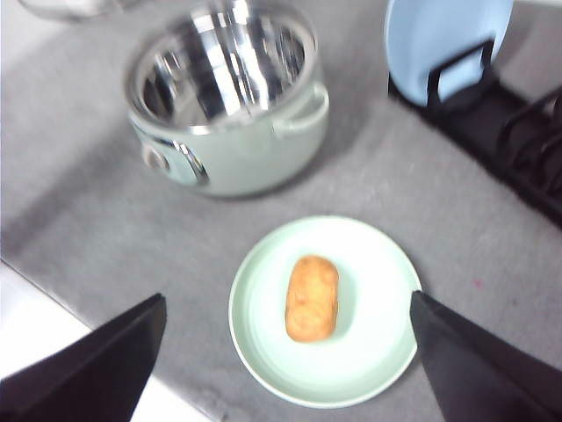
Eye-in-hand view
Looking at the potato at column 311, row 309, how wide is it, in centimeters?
4.9 cm
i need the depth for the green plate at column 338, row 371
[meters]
0.386 m
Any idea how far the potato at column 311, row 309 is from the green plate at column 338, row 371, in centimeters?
6.8 cm
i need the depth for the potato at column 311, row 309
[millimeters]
376 mm
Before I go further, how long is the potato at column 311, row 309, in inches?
3.3 in
